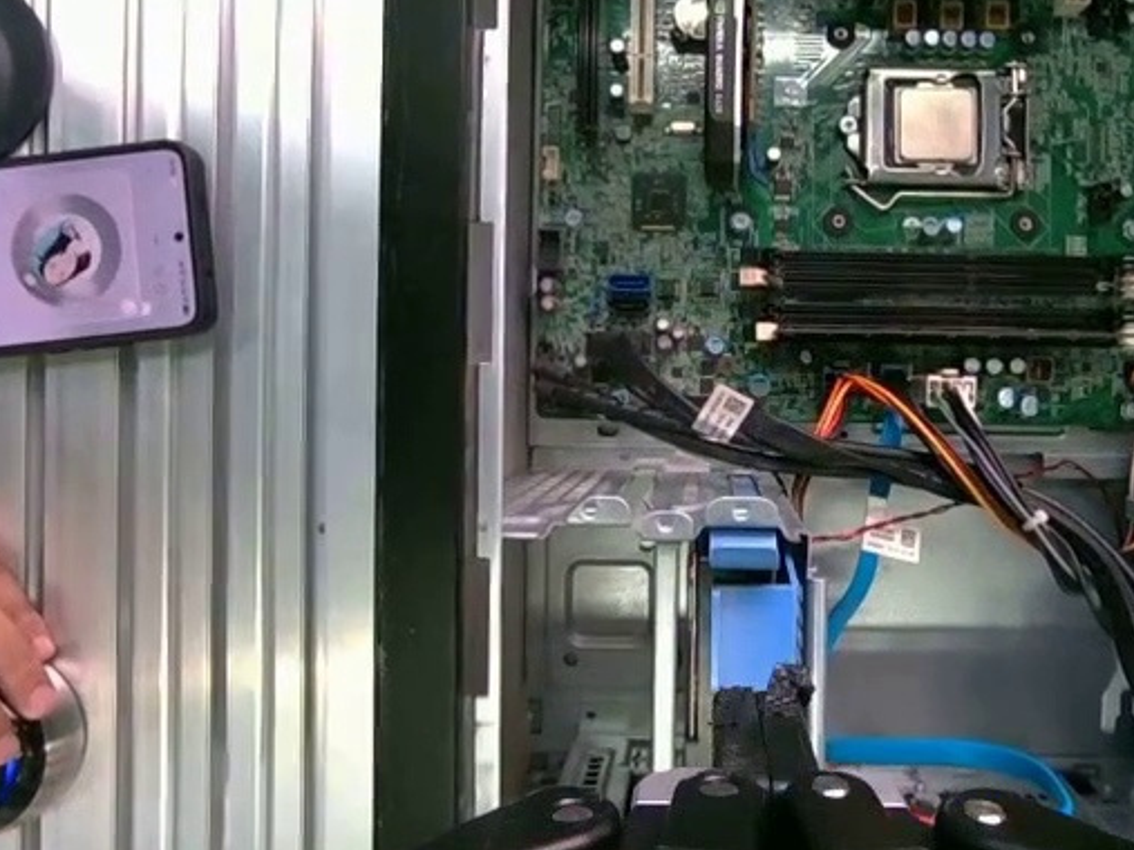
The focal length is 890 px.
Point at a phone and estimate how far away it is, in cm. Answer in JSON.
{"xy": [101, 240], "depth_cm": 35.5}
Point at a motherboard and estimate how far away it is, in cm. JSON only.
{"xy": [846, 61], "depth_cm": 35.1}
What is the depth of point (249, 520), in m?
0.37
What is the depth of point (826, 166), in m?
0.35
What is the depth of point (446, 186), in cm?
19.4
